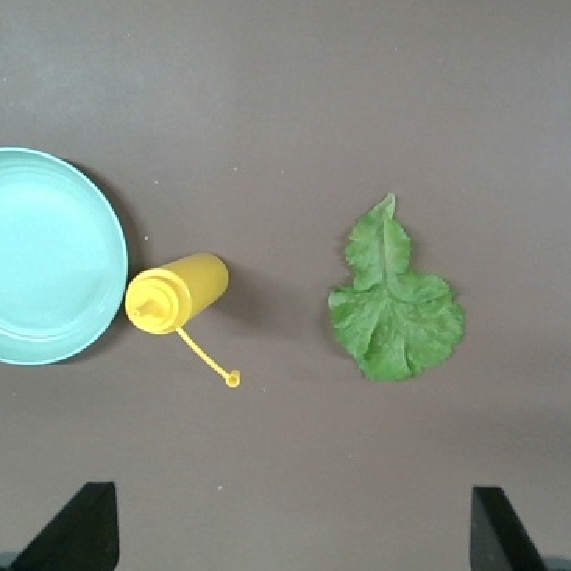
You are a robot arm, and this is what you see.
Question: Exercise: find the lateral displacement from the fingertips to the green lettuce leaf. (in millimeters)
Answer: 70 mm right

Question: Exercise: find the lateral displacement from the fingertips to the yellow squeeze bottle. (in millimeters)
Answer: 106 mm left

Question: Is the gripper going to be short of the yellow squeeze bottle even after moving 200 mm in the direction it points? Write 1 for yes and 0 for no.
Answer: 1

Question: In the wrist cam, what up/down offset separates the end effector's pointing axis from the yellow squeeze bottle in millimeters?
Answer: 21 mm up

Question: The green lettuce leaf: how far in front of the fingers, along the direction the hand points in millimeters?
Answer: 396 mm

